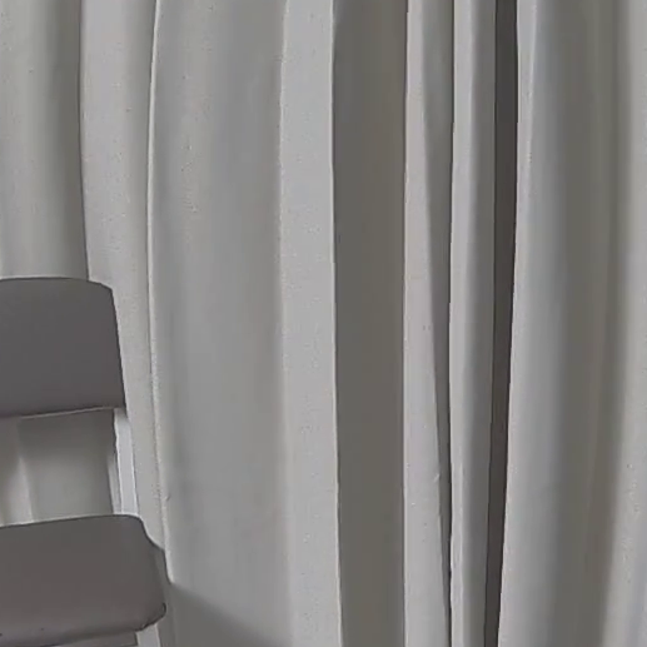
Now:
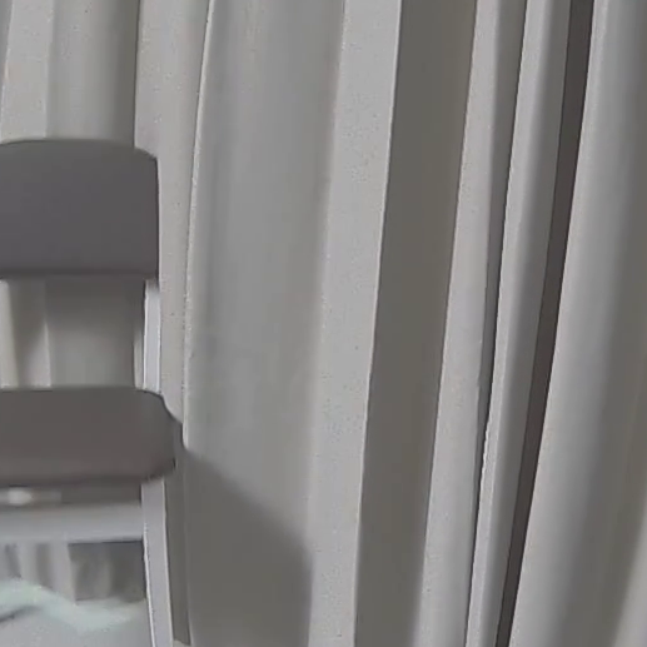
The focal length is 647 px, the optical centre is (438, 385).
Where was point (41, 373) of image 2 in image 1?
[22, 507]
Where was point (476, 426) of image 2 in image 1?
[442, 547]
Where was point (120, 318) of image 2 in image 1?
[92, 445]
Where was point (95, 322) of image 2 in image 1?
[69, 451]
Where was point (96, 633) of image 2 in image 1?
out of view
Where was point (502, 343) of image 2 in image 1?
[459, 473]
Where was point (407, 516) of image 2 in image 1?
[387, 623]
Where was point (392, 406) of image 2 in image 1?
[362, 528]
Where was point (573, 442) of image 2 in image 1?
[534, 555]
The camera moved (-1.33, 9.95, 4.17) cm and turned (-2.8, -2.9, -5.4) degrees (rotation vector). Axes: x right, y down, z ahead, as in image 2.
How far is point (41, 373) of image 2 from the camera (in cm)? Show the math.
Same point in image 1: (22, 507)
Lens distortion: too large to triangulate
Depth ≈ 94.6 cm
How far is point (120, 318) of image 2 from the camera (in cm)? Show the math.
Same point in image 1: (92, 445)
Lens distortion: too large to triangulate
Depth ≈ 98.2 cm
